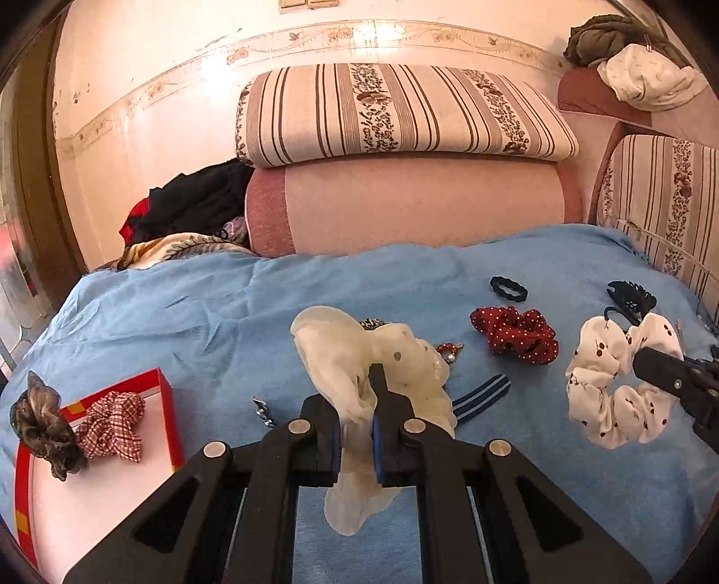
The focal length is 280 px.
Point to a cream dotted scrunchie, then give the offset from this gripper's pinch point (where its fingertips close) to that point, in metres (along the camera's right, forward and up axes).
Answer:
[354,360], offset (-0.001, -0.028, 0.013)

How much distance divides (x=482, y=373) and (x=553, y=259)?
1.042 ft

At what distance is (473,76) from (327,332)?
0.723 meters

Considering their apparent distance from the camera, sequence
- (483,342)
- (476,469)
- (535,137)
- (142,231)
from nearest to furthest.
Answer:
1. (476,469)
2. (483,342)
3. (535,137)
4. (142,231)

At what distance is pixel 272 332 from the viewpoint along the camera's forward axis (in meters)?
0.307

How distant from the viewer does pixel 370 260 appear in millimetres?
454

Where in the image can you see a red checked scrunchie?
(112, 423)

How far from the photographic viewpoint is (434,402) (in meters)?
0.129

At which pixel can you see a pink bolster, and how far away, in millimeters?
(405, 202), 493 millimeters

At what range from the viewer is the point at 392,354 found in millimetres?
127

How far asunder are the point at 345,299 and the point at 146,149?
2.902 feet

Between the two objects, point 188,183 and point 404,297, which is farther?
point 188,183

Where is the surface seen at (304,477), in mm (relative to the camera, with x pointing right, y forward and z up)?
(-15, 66, -50)

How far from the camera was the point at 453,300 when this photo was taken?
0.330 metres

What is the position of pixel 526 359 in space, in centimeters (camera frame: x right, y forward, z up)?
(15.1, 21.1, -5.2)

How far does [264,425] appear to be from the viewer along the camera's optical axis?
8.07 inches

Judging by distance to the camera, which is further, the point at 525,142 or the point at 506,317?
the point at 525,142

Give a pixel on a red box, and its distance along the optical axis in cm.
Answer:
(169, 404), 20.5 cm

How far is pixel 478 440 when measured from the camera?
18.0 centimetres

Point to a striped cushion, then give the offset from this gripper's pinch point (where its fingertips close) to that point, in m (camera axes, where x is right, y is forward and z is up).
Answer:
(394,111), offset (0.066, 0.278, 0.374)

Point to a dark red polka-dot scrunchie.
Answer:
(516, 334)

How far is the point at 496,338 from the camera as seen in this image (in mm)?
228

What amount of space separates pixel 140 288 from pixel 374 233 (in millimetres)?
470
